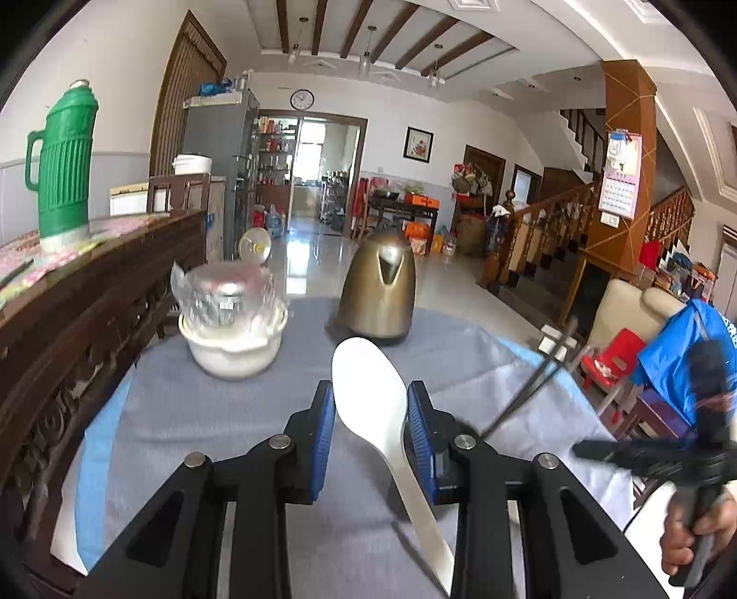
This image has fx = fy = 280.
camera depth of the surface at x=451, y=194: 457 cm
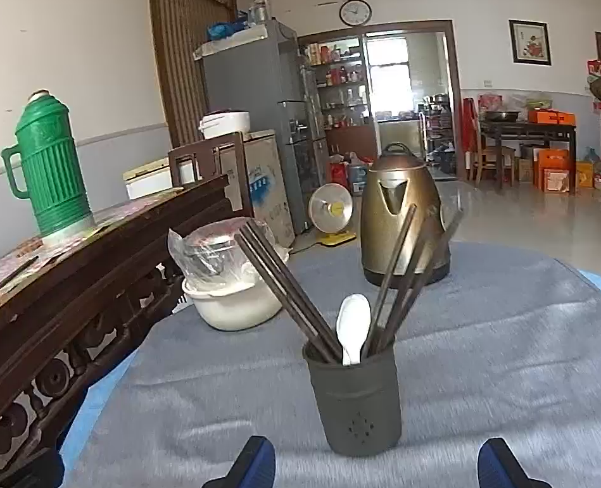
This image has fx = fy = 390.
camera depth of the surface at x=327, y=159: 414 cm
